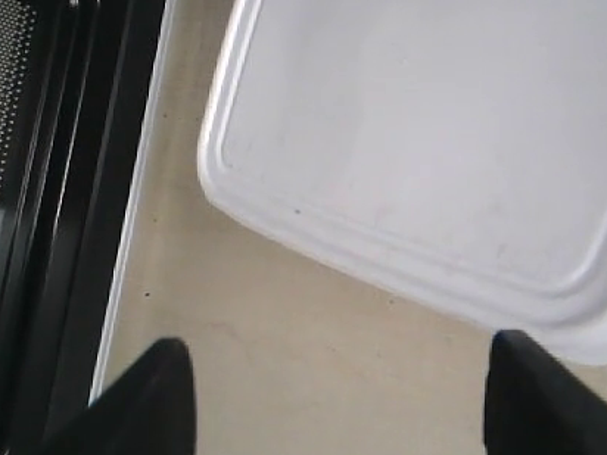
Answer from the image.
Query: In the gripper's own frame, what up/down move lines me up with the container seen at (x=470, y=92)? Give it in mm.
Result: Move 25 millimetres up.
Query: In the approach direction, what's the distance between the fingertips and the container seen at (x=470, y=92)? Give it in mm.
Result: That'd be 109 millimetres.
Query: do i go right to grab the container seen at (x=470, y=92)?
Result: yes
